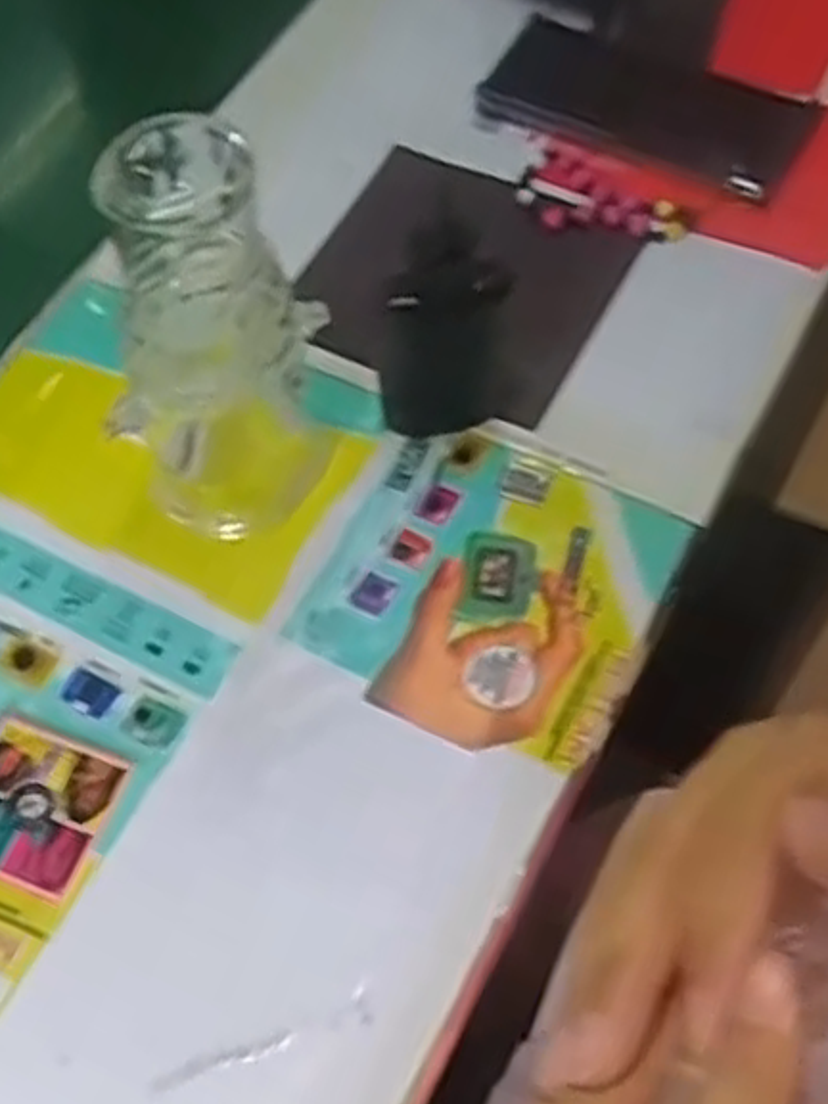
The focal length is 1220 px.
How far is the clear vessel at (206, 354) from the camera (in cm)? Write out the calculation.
Edges: (193, 113), (233, 542)
Actual size ~ 16.9 cm
Size in the image = sqrt((233 - 193)**2 + (542 - 113)**2) = 431 px
Depth = focal length * actual size / size in the image = 1220 * 16.9 / 431 = 47.8 cm
